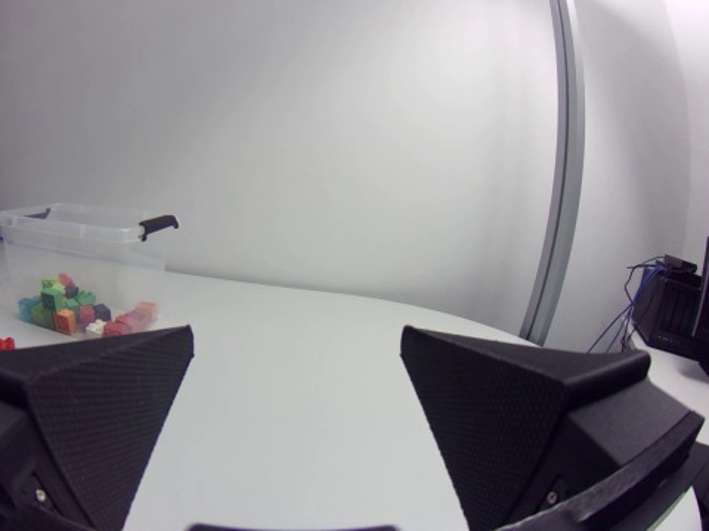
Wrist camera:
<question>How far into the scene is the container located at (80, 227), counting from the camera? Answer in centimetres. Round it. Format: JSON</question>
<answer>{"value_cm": 30}</answer>
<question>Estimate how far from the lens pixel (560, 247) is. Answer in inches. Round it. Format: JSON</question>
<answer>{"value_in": 25}</answer>
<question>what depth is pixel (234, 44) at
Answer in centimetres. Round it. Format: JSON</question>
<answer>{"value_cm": 64}</answer>
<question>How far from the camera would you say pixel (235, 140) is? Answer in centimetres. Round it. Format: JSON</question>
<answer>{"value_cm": 70}</answer>
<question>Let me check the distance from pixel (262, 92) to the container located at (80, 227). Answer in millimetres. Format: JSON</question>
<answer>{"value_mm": 543}</answer>
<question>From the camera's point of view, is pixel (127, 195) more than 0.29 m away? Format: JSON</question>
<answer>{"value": true}</answer>
